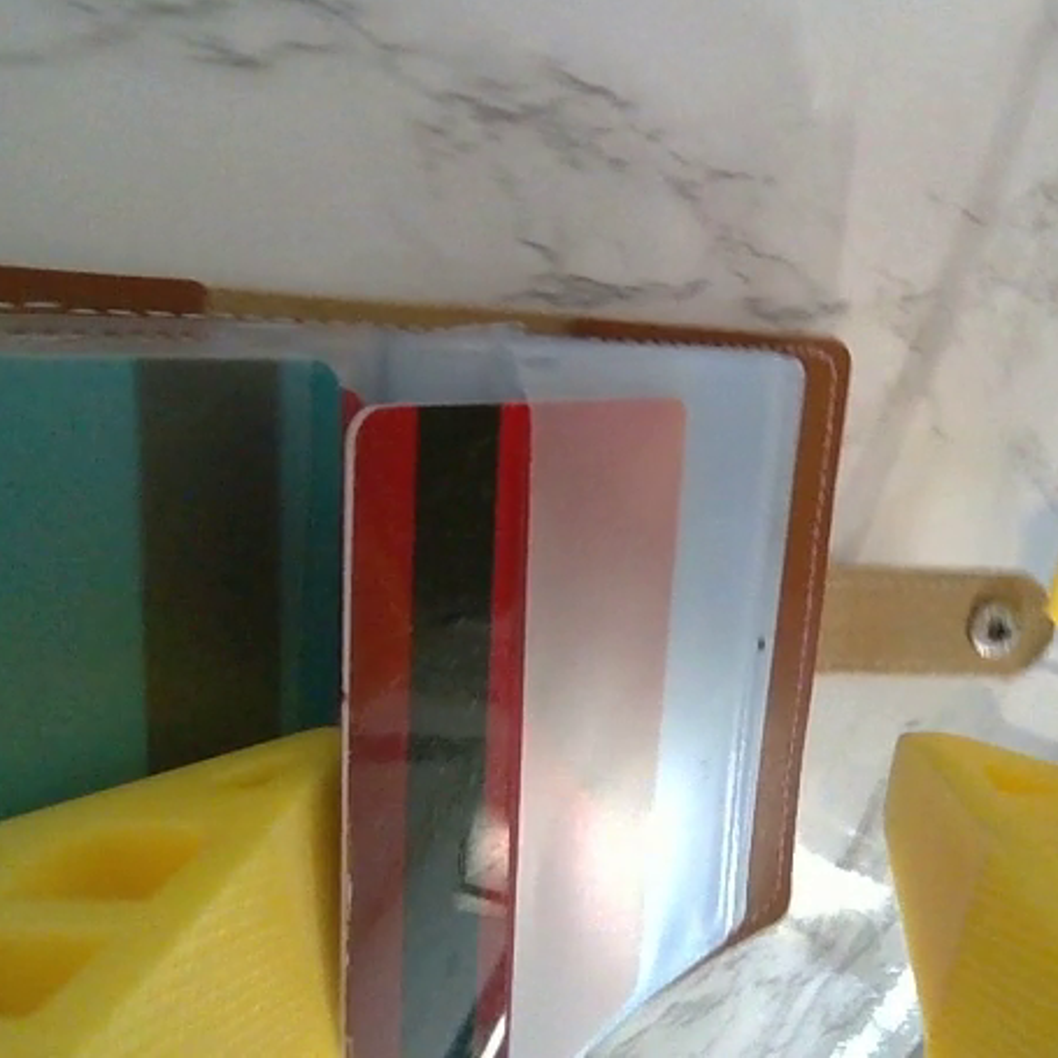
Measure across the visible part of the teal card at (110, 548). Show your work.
Physical size ≈ 3.6 cm
Edge pixels: (110, 361), (110, 787)
Apparent size = 787 − 361 = 426 px
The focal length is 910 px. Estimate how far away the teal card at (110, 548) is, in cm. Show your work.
Depth = focal length × physical size ÷ apparent size = 910 × 3.6 ÷ 426 = 7.7 cm
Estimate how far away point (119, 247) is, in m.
0.079
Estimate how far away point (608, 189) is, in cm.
11.8
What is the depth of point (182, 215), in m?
0.082
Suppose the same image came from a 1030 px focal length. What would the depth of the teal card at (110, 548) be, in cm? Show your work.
Depth = focal length × physical size ÷ apparent size = 1030 × 3.6 ÷ 426 = 8.7 cm
